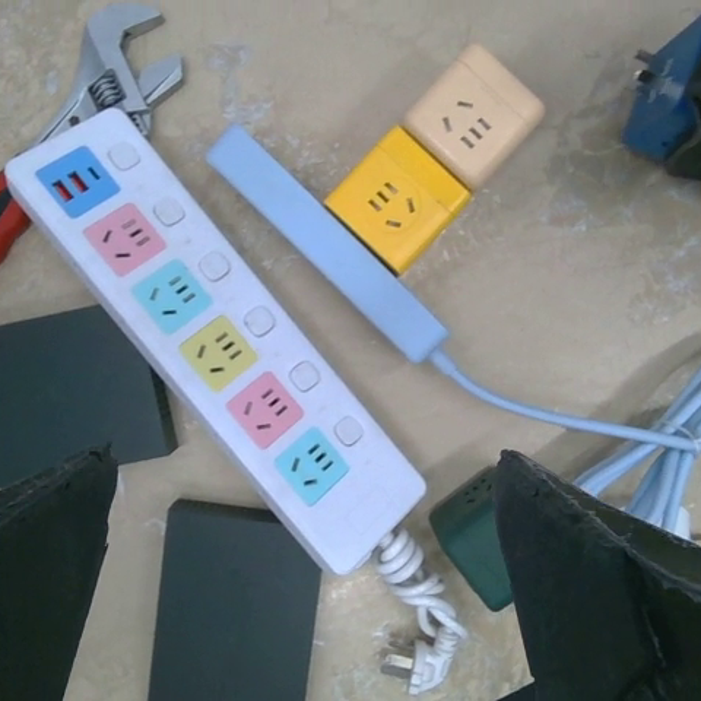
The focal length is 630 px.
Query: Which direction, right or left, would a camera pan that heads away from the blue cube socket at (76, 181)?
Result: Right.
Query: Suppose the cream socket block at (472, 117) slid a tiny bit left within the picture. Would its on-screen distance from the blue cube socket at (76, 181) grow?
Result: No.
